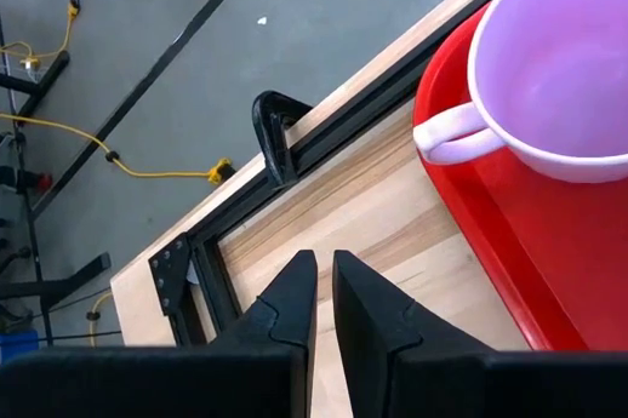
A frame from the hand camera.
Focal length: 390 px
<question>State the lateral offset of the lavender mug seen at (581, 79) with respect to the gripper tips.
[A] 14.3cm left
[B] 14.3cm right</question>
<answer>B</answer>
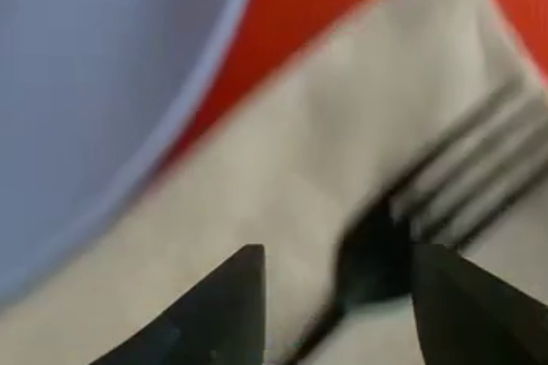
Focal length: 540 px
<question>State the lateral offset of the fork seen at (442, 196) with respect to the gripper tips.
[A] 3.2cm left
[B] 3.2cm right</question>
<answer>B</answer>
